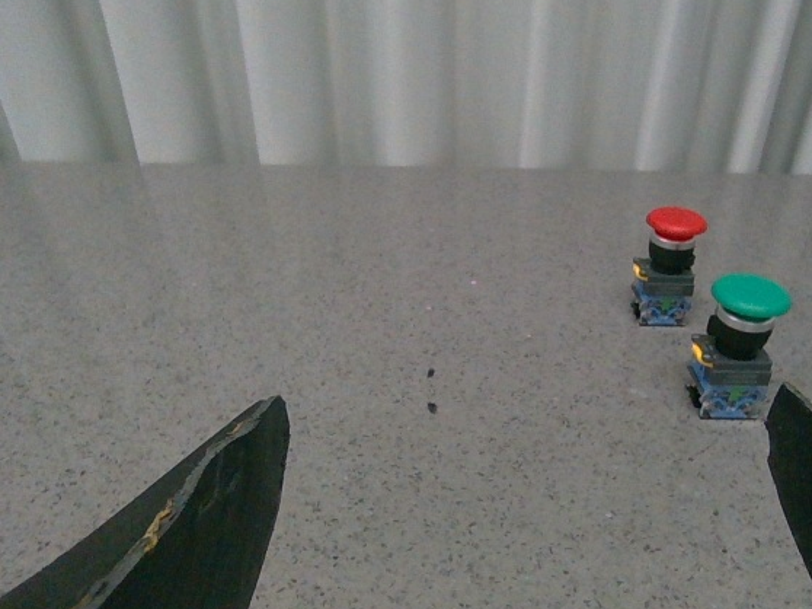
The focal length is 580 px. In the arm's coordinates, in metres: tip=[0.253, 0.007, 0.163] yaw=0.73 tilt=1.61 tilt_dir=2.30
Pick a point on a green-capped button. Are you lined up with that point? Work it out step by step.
Green-capped button: pixel (741, 346)
Going straight down, the gripper lands: below the picture
Gap right in the picture: about 0.136 m
Gap up in the picture: about 0.168 m
Picture right, in the arm's axes = (cos(yaw), sin(yaw)) = (cos(0.73), sin(0.73)) = (0.745, 0.667)
Picture up, in the arm's axes = (-sin(yaw), cos(yaw)) = (-0.667, 0.745)
Move = gap right * picture right + gap up * picture up = 0.136 * (0.745, 0.667) + 0.168 * (-0.667, 0.745) = (-0.011, 0.216) m
New position = tip + move = (0.253, 0.007) + (-0.011, 0.216) = (0.242, 0.223) m
Length of the move = sqrt((-0.011)^2 + 0.216^2) = 0.216 m
Lined up (within 0.02 m)? 0.216 >= 0.02, so no
